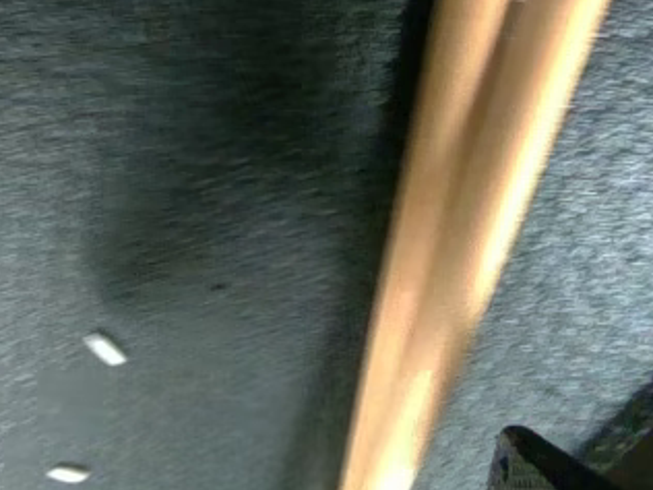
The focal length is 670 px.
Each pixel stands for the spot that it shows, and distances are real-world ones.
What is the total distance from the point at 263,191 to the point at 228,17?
0.024 m

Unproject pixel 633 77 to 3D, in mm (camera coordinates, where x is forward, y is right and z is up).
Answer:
(88, 37, 21)

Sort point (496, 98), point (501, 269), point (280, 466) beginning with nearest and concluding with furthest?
1. point (496, 98)
2. point (501, 269)
3. point (280, 466)

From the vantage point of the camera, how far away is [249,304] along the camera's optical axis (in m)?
0.104

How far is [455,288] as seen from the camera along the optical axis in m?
0.095

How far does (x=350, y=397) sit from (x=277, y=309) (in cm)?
2.2

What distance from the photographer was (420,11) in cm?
8.1

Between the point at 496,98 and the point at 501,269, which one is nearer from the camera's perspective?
the point at 496,98

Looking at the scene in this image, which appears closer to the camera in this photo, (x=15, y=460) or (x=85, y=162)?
(x=85, y=162)

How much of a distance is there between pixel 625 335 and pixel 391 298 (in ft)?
0.124

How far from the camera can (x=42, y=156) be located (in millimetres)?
88

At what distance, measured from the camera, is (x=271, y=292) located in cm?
10.3

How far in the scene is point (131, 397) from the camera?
0.371 ft

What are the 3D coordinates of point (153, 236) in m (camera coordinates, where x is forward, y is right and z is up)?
(0.096, -0.025, 0.001)

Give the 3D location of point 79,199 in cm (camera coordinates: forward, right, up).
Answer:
(9.2, -3.5, 0.6)

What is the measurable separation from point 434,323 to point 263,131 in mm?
37

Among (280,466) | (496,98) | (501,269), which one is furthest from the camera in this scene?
(280,466)

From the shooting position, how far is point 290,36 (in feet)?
0.269

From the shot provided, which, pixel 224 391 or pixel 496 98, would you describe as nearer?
pixel 496 98

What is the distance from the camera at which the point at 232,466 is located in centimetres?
12.3

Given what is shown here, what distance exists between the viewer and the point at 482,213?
0.088 meters

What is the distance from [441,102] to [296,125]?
19 millimetres
